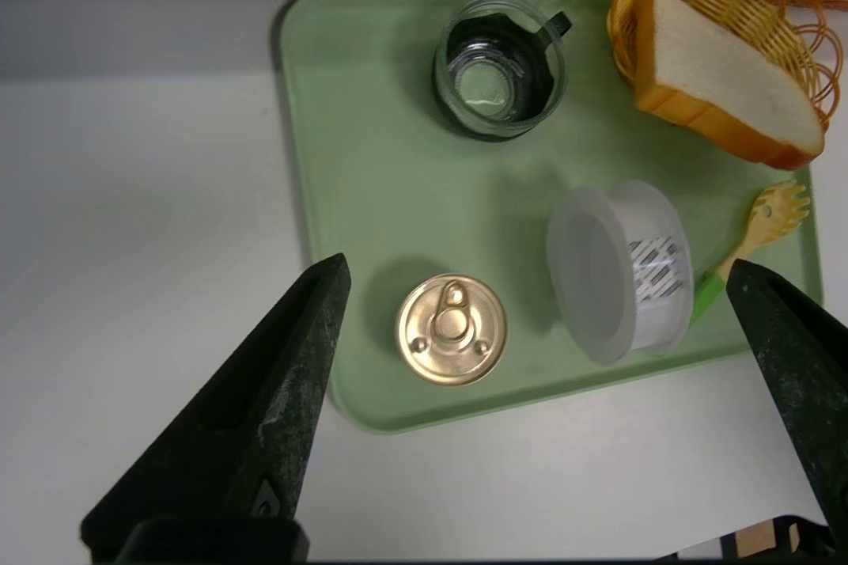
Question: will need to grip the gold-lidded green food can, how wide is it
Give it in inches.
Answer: roughly 2.5 inches

